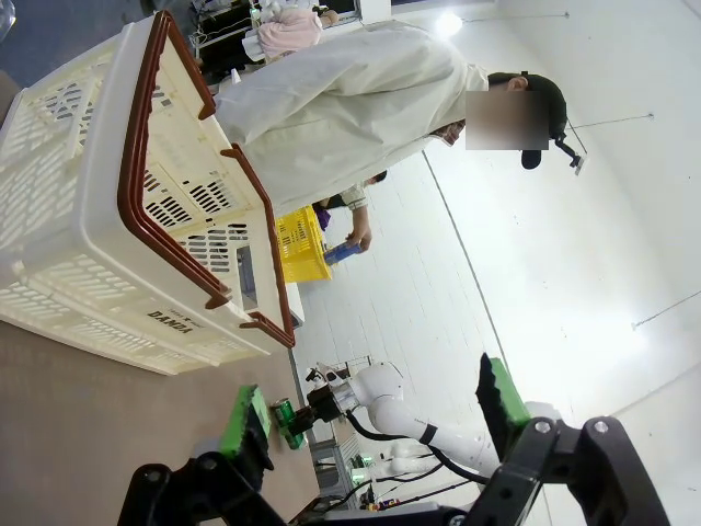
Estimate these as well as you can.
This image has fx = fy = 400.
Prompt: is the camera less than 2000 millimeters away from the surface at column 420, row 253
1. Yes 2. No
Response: 2.

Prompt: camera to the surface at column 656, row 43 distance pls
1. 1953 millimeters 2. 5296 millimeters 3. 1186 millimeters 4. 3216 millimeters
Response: 4.

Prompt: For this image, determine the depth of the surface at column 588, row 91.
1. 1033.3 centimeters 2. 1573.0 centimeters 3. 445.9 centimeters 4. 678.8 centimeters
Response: 3.

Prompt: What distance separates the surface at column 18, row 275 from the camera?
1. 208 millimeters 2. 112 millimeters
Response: 1.

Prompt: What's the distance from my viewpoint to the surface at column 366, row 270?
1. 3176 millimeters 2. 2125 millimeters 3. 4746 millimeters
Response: 3.

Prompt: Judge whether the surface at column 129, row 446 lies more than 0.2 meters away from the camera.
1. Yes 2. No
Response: 1.

